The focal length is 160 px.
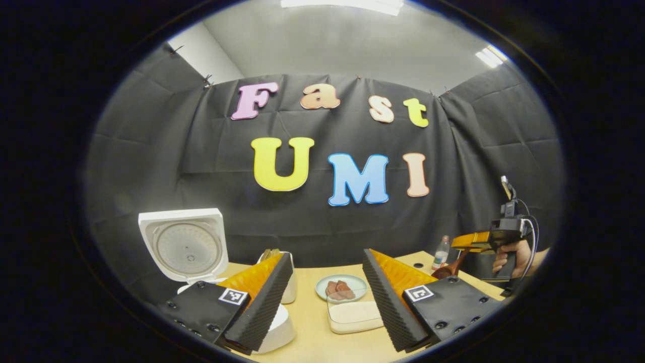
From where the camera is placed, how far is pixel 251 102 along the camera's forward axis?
0.859 meters

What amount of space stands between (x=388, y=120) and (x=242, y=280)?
112.1cm

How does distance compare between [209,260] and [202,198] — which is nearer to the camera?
[209,260]

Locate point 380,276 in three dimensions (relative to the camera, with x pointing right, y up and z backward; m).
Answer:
(0.042, -0.076, -0.093)

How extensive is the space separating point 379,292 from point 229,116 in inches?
45.21

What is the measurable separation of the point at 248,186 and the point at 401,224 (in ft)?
3.112

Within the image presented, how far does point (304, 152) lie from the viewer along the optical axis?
87.3 cm

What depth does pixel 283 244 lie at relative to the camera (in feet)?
2.764

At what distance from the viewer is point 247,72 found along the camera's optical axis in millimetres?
1835

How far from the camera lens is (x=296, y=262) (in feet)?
2.788

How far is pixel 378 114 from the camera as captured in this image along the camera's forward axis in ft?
3.015

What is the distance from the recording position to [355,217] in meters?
0.883

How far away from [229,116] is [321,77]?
2.325ft

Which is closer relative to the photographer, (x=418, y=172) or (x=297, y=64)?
(x=418, y=172)

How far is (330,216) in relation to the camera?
876 mm

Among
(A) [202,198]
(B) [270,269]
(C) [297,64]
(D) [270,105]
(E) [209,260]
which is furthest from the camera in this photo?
(C) [297,64]

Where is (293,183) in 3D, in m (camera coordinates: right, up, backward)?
(-0.159, 0.001, -0.860)

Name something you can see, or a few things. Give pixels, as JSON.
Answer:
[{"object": "rice cooker", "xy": [188, 252]}, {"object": "rice container", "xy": [355, 315]}]
